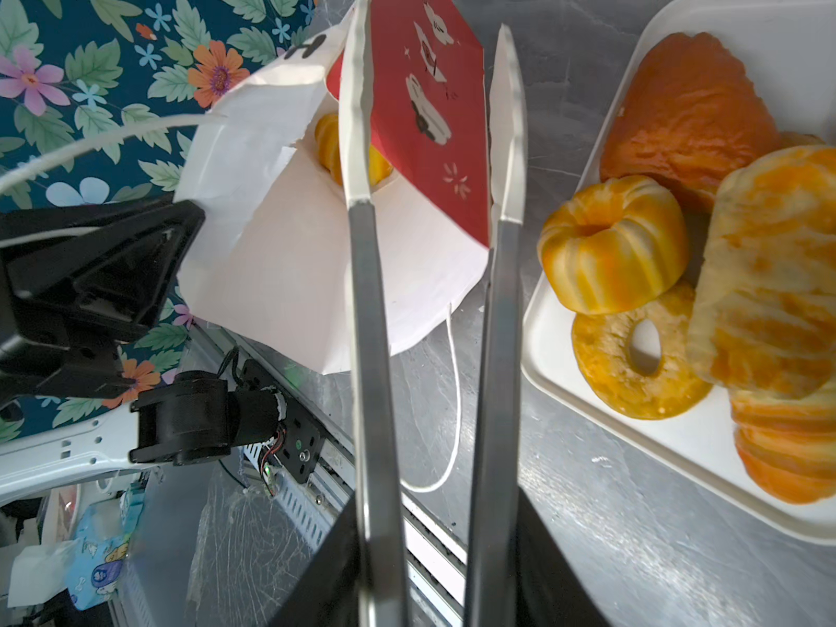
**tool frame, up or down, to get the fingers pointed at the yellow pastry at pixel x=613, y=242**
up

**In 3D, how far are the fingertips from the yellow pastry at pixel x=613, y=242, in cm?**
17.2 cm

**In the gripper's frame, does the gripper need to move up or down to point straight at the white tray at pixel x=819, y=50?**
up

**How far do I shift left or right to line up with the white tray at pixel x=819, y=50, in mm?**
right by 250 mm

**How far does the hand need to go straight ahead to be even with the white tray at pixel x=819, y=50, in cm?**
20.7 cm

